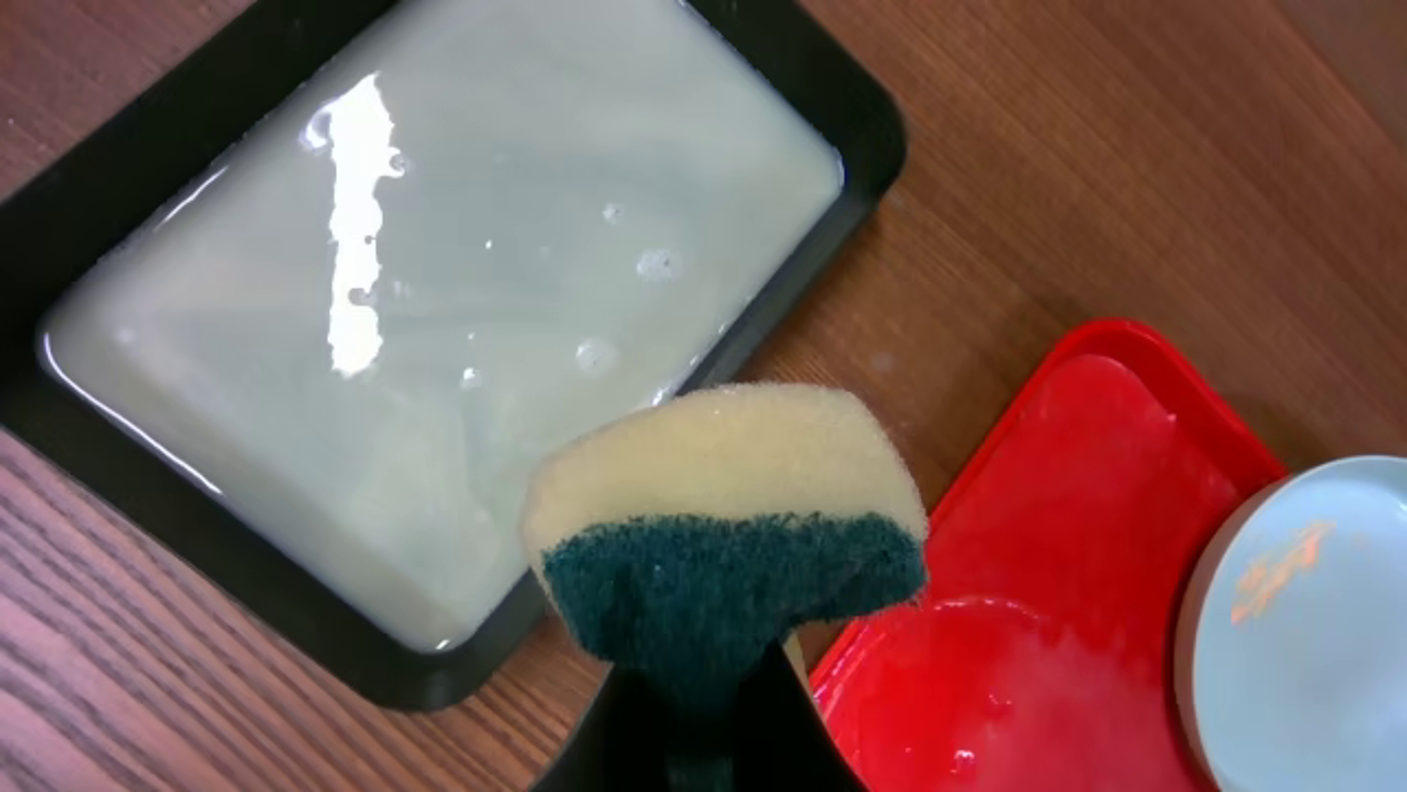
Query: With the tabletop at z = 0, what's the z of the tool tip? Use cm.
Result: around 17.2 cm
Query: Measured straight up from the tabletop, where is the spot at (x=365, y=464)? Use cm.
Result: around 0.0 cm
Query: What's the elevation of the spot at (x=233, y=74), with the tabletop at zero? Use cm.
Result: around 2.6 cm
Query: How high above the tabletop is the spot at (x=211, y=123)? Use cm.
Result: around 1.6 cm
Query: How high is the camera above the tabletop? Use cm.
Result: around 26.7 cm
